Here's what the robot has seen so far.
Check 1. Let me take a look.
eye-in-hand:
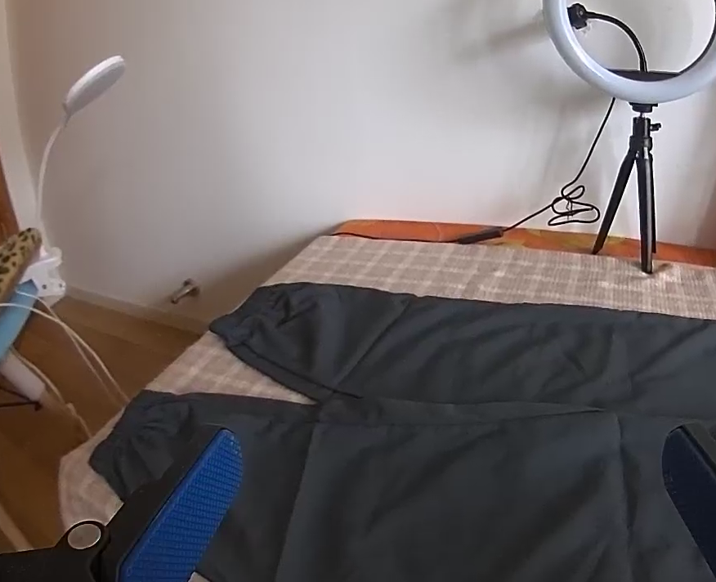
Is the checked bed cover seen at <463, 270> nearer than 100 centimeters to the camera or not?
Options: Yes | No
Yes
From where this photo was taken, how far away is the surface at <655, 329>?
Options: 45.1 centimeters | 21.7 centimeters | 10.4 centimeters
45.1 centimeters
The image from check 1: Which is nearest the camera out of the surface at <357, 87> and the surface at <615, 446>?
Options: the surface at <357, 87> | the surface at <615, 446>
the surface at <615, 446>
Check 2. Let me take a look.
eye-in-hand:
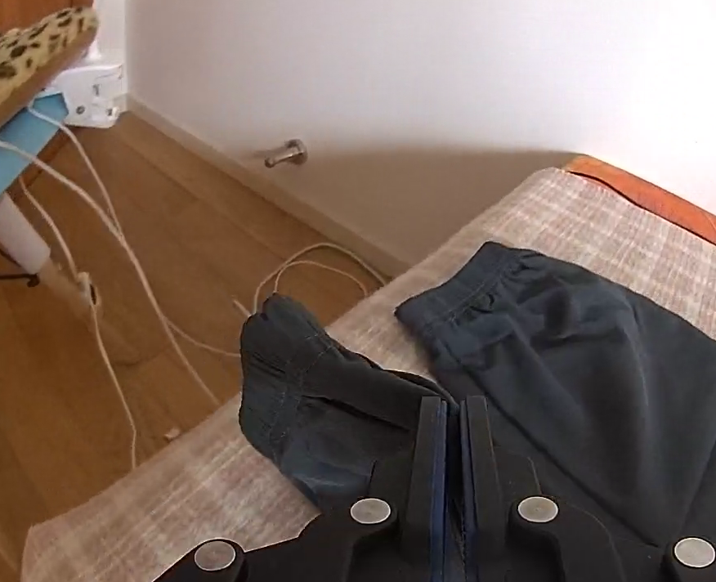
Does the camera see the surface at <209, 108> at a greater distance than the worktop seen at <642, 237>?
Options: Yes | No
Yes
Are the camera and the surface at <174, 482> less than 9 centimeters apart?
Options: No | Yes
No
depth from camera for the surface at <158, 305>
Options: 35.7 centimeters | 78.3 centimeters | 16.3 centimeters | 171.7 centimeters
78.3 centimeters
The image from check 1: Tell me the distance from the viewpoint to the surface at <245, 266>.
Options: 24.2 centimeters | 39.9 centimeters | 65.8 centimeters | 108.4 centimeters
108.4 centimeters
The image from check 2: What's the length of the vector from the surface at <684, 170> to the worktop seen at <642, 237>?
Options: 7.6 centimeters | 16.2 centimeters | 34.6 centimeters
16.2 centimeters
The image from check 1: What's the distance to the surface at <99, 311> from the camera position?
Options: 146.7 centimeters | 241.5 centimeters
146.7 centimeters
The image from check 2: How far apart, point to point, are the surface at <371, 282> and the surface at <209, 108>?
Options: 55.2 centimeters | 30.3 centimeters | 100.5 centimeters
55.2 centimeters
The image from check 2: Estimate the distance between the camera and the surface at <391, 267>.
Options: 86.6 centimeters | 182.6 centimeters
86.6 centimeters
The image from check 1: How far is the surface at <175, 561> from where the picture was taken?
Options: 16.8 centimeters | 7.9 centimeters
7.9 centimeters
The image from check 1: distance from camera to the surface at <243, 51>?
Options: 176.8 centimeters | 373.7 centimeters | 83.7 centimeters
83.7 centimeters
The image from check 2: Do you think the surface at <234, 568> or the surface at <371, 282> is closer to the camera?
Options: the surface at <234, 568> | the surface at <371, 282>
the surface at <234, 568>
